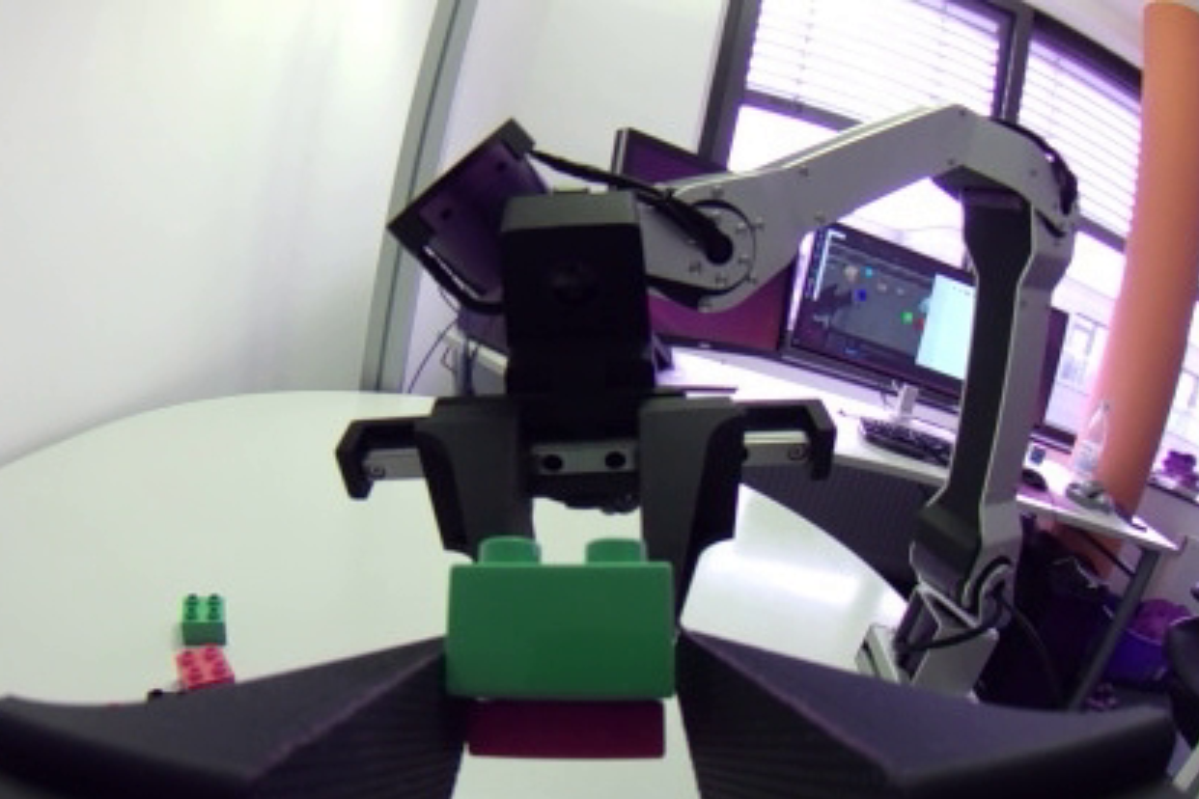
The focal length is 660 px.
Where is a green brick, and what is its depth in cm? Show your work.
Pixel: (563, 626)
Endpoints: (450, 619), (673, 619)
Apparent size = 673 - 450 = 223 px
Real size: about 3.1 cm
Distance from the camera = focal length * real size / apparent size = 660 * 3.1 / 223 = 9.2 cm
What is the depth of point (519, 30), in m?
1.655
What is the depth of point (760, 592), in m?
0.629
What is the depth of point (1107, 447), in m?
1.519
